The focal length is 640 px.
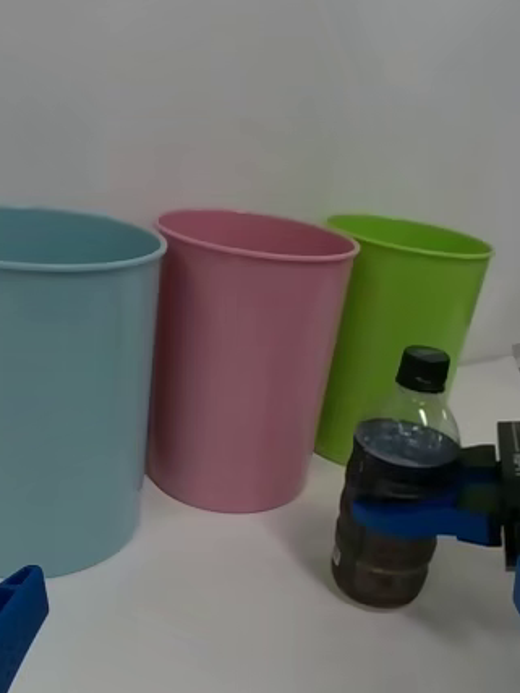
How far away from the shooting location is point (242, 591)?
42.0 centimetres

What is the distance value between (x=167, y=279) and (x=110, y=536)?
0.610 feet

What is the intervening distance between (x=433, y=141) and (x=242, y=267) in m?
0.386

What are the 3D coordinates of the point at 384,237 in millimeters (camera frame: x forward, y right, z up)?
(669, 130, 113)

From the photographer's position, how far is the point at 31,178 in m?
0.493

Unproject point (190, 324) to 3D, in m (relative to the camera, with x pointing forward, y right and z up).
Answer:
(0.466, -0.050, 0.015)

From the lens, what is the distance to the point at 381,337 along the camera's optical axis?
1.874ft

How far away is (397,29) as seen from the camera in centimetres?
64.1

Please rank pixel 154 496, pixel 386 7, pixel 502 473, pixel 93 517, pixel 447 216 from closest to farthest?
1. pixel 502 473
2. pixel 93 517
3. pixel 154 496
4. pixel 386 7
5. pixel 447 216

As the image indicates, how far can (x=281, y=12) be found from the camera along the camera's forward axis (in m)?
0.565

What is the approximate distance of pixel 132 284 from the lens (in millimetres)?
375

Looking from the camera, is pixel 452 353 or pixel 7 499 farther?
pixel 452 353

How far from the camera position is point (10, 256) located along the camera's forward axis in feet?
1.559

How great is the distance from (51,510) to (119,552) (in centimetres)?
7.0

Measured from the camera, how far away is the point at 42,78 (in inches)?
18.77

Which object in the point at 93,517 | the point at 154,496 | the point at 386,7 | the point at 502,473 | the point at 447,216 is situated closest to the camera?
the point at 502,473

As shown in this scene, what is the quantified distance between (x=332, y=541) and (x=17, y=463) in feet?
0.795

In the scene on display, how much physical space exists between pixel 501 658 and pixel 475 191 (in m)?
0.573

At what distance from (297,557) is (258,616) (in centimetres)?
7.2

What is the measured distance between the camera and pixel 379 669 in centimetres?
36.9

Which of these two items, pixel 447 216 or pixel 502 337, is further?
pixel 502 337

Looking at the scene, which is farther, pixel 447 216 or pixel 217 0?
pixel 447 216

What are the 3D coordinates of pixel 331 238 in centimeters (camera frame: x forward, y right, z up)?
(54.3, 6.0, 9.0)
